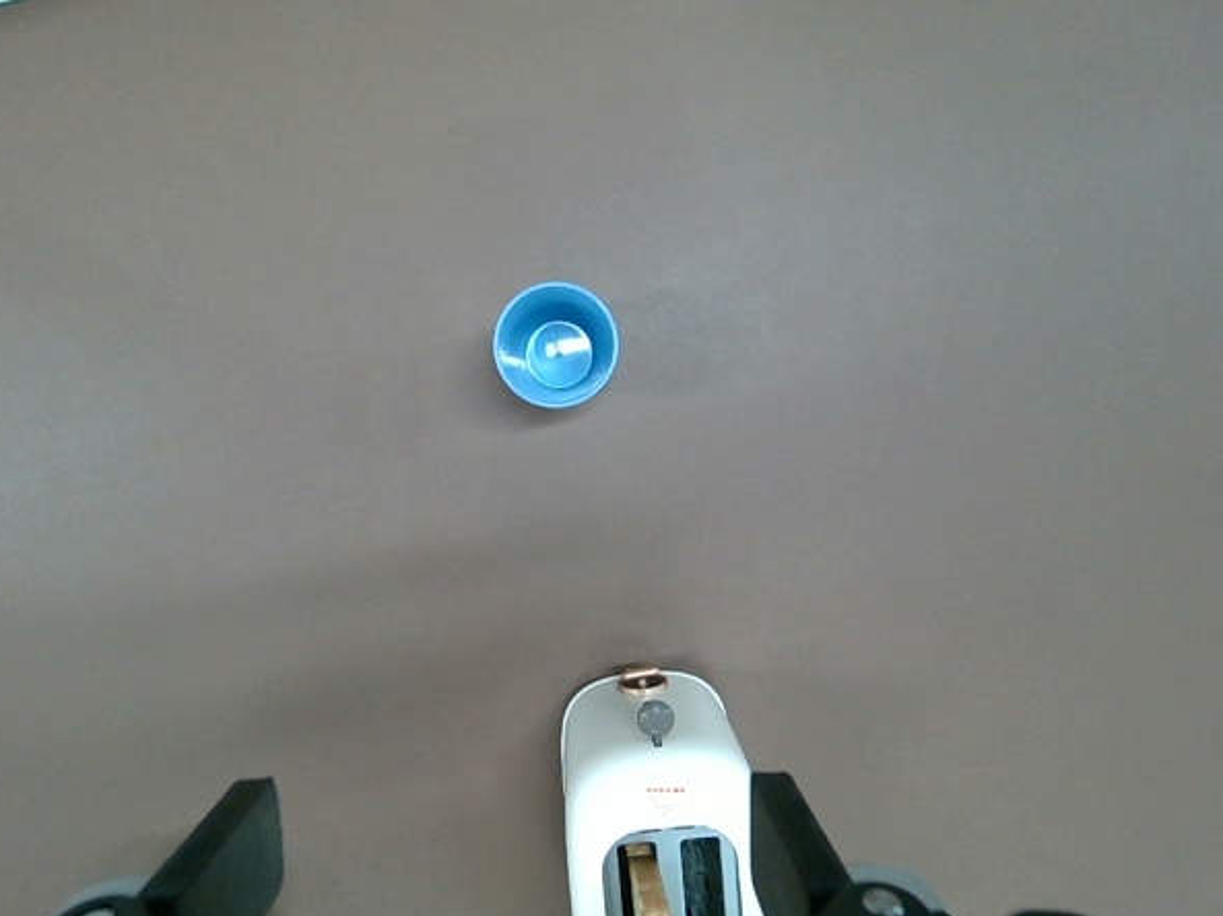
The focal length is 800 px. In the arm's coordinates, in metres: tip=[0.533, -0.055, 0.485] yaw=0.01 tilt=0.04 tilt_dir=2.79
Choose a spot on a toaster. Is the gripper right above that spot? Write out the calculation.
Toaster: at (654, 828)
Going straight down, the gripper lands at: (573, 511)
Offset right in the image ≈ 0.054 m
Offset up in the image ≈ -0.191 m
Image right, in the arm's axes = (cos(yaw), sin(yaw)) = (cos(0.01), sin(0.01)) = (1.000, 0.010)
Image up, in the arm's axes = (-sin(yaw), cos(yaw)) = (-0.010, 1.000)
Move = offset right · image right + offset up · image up = 0.054 · (1.000, 0.010) + (-0.191) · (-0.010, 1.000) = (0.056, -0.190) m
Goal = tip + move = (0.533, -0.055) + (0.056, -0.190) = (0.589, -0.245) m
Length of the move = √(0.056² + (-0.190)²) = 0.198 m
Lined up (within 0.02 m)? 0.198 ≥ 0.02, so no
